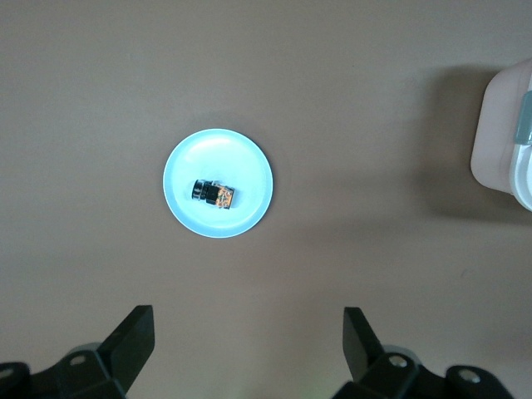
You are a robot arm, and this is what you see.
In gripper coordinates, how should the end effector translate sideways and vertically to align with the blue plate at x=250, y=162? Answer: Left 2.1 centimetres / up 9.7 centimetres
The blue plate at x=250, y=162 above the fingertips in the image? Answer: Yes
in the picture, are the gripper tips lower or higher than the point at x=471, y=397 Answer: Higher
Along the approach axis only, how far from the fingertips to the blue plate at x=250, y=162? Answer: Approximately 39.8 centimetres
